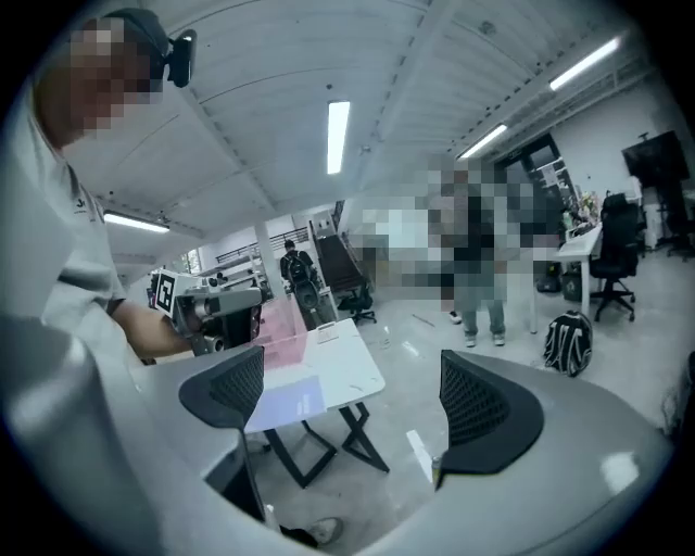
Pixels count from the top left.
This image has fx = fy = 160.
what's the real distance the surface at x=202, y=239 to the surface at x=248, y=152 Approximately 8.7 feet.
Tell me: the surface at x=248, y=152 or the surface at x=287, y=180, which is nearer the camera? the surface at x=248, y=152
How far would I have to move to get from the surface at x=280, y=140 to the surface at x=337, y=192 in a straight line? My estimate is 6.4 feet.
